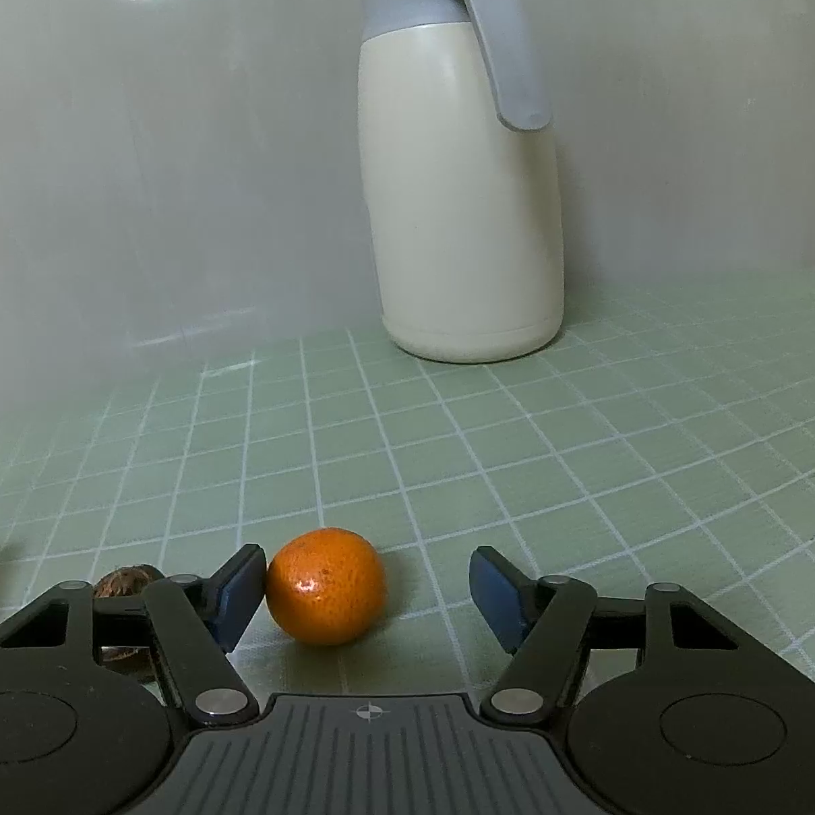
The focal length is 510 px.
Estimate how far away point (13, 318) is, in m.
0.37
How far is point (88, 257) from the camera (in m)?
0.35
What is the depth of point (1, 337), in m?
0.37
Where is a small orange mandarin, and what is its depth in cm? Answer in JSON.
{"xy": [327, 579], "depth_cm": 13.9}
